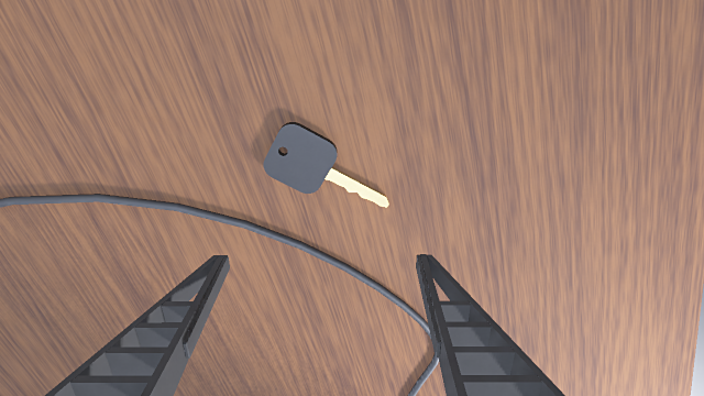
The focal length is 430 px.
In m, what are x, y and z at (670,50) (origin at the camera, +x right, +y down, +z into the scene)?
(0.121, -0.056, 0.164)

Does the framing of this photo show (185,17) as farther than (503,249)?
No

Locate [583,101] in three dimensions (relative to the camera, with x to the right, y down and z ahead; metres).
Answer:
(0.092, -0.038, 0.173)

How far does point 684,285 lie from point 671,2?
0.135 m

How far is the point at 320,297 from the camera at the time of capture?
0.218 metres

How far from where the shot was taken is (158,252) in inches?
8.16

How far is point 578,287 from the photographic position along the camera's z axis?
21.4 cm

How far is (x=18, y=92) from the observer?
174mm

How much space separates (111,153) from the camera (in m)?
0.185

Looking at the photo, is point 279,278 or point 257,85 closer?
point 257,85

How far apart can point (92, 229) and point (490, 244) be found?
0.608 ft

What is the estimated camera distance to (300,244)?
0.201m

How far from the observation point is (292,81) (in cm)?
17.1

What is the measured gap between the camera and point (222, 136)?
0.595ft

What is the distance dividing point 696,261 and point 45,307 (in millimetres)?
322

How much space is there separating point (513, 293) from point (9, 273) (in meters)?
0.249

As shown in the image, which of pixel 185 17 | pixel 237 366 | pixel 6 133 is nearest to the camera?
pixel 185 17

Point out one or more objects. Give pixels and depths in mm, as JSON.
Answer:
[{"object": "key", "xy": [311, 163], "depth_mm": 183}]
